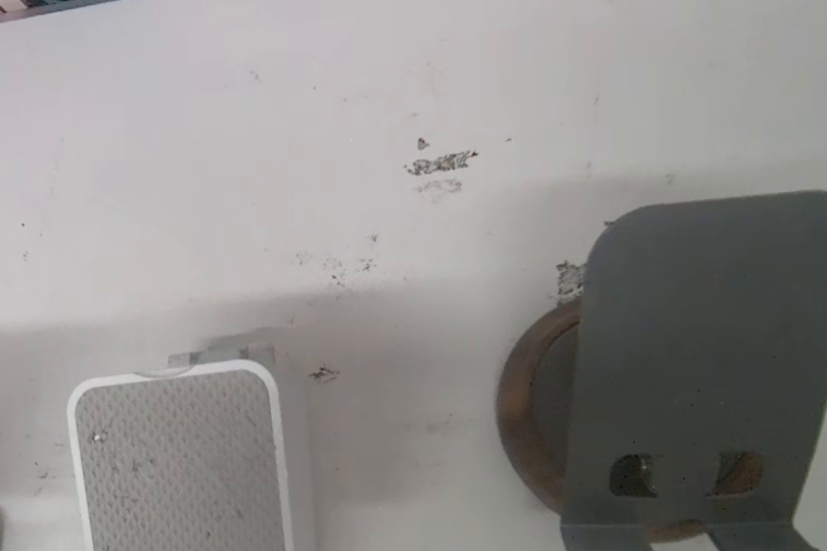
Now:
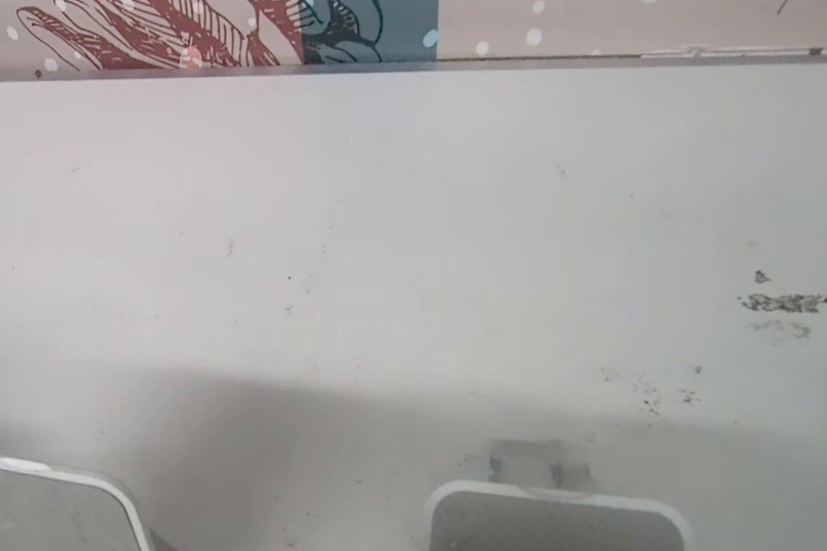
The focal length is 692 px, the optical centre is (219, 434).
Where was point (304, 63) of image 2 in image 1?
[28, 7]
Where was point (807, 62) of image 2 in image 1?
out of view
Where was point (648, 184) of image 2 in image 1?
[328, 74]
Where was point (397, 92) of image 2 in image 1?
[108, 23]
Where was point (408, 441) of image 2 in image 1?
[137, 356]
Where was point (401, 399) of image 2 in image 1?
[129, 319]
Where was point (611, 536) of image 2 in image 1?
[213, 398]
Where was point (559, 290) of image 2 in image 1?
[258, 189]
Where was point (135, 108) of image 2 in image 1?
out of view
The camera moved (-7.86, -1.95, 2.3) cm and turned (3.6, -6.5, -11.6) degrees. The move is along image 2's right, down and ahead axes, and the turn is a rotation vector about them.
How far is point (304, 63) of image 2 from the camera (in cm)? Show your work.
Match in image 1: (28, 7)
Lens distortion: small, but non-square pixels can throw off triangulation
Estimated depth ≈ 47.2 cm
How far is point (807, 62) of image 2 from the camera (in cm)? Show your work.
Match in image 1: out of view, so can't triangulate
Estimated depth ≈ 34.4 cm
